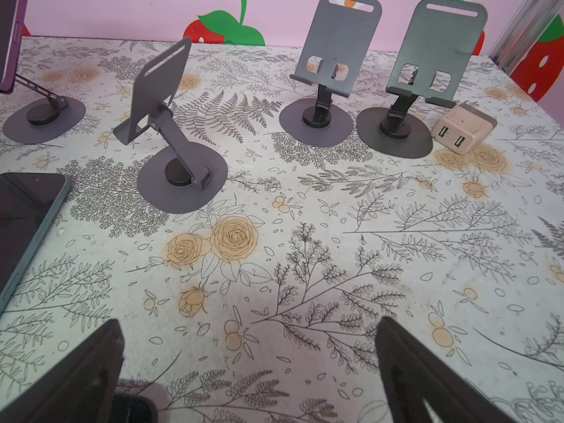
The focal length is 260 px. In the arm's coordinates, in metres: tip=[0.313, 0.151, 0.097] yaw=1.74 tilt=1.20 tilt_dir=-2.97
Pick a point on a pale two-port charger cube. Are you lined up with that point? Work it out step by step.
Pale two-port charger cube: at (463, 129)
Where the gripper would land if lowered straight down: (247, 373)
Gap right in the picture: about 0.222 m
Gap up in the picture: about 0.189 m
Picture right, in the arm's axes = (cos(yaw), sin(yaw)) = (cos(1.74), sin(1.74)) = (-0.168, 0.986)
Picture up, in the arm's axes = (-sin(yaw), cos(yaw)) = (-0.986, -0.168)
Move = gap right * picture right + gap up * picture up = 0.222 * (-0.168, 0.986) + 0.189 * (-0.986, -0.168) = (-0.224, 0.187) m
New position = tip + move = (0.313, 0.151) + (-0.224, 0.187) = (0.089, 0.338) m
Distance to move = sqrt((-0.224)^2 + 0.187^2) = 0.292 m
Lined up (within 0.02 m)? 0.292 >= 0.02, so no
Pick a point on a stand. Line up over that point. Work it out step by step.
Stand: at (319, 124)
Where the gripper would land if lowered straight down: (247, 373)
Gap right in the picture: about 0.083 m
Gap up in the picture: about 0.220 m
Picture right, in the arm's axes = (cos(yaw), sin(yaw)) = (cos(1.74), sin(1.74)) = (-0.168, 0.986)
Picture up, in the arm's axes = (-sin(yaw), cos(yaw)) = (-0.986, -0.168)
Move = gap right * picture right + gap up * picture up = 0.083 * (-0.168, 0.986) + 0.220 * (-0.986, -0.168) = (-0.231, 0.045) m
New position = tip + move = (0.313, 0.151) + (-0.231, 0.045) = (0.082, 0.196) m
Distance to move = sqrt((-0.231)^2 + 0.045^2) = 0.235 m
Lined up before moving (within 0.02 m)? 0.235 >= 0.02, so no
